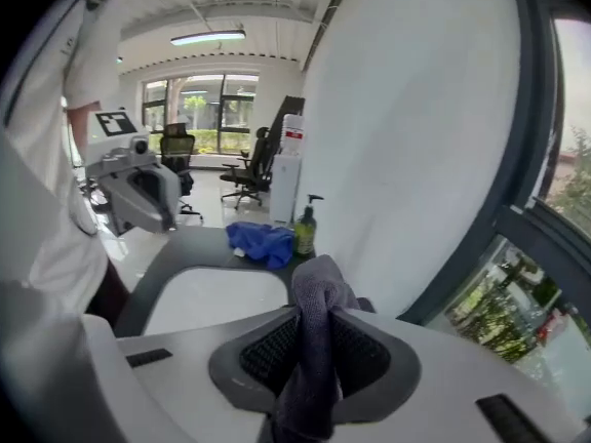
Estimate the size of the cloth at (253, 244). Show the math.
True size: about 18.0 cm
Endpoints: (230, 241), (291, 250)
Size in pixels = sqrt((291 - 230)^2 + (250 - 241)^2) = 62 px
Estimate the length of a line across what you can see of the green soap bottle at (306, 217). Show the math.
True size: about 17.5 cm
Endpoints: (300, 255), (311, 195)
Size in pixels = sqrt((311 - 300)^2 + (255 - 195)^2) = 61 px
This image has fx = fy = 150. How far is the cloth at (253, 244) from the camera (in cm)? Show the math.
Depth = focal length * true size / size in pixels = 150 * 18.0 / 62 = 43.5 cm
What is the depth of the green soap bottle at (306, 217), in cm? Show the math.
Depth = focal length * true size / size in pixels = 150 * 17.5 / 61 = 43.0 cm
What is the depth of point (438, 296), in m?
0.432
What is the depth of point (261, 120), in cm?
292.2
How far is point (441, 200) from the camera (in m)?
0.250
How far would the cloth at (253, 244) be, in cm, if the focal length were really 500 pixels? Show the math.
Depth = focal length * true size / size in pixels = 500 * 18.0 / 62 = 145.2 cm
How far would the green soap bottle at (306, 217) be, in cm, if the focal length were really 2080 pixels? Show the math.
Depth = focal length * true size / size in pixels = 2080 * 17.5 / 61 = 596.7 cm
